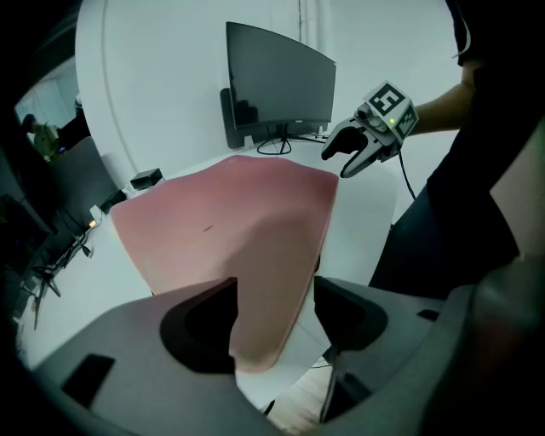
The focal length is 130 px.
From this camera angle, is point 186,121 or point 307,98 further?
point 307,98

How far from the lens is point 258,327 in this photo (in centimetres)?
11.1

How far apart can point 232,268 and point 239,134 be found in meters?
0.522

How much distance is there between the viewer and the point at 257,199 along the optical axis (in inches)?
10.42

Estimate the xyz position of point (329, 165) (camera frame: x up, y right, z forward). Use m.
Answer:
(0.171, 0.182, 0.396)

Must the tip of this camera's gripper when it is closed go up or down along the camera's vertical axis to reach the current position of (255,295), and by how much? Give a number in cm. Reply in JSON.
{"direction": "down", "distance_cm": 4.0}

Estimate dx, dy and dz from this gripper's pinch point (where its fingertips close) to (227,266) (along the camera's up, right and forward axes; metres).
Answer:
(-0.014, -0.072, 0.052)

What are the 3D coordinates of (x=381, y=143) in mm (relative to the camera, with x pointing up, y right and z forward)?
(129, 188, 170)

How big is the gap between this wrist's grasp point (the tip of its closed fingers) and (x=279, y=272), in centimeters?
5.2

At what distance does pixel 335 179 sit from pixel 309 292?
298mm

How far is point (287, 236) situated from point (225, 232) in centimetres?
10.2

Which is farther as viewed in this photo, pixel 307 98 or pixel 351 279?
pixel 307 98

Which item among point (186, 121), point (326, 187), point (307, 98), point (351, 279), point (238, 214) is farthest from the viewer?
point (307, 98)

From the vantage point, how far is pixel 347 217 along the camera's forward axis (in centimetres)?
22.7

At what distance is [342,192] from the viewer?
28.6 cm

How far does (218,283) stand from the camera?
0.231 ft

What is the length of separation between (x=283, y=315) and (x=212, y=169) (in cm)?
43.2

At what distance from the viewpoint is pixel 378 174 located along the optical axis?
37.0 centimetres

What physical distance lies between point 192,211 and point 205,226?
0.064m

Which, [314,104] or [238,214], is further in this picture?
[314,104]

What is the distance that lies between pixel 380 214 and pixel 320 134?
2.528ft

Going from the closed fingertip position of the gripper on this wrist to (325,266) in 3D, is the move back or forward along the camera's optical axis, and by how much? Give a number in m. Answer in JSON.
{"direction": "forward", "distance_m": 0.053}

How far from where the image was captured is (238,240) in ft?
0.630

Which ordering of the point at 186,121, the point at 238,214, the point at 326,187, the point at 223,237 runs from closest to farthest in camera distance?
1. the point at 223,237
2. the point at 238,214
3. the point at 326,187
4. the point at 186,121

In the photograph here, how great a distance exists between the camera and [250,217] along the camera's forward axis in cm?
22.8

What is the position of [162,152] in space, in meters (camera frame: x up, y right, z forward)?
(0.236, -0.417, 0.356)

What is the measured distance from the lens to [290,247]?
18.5cm
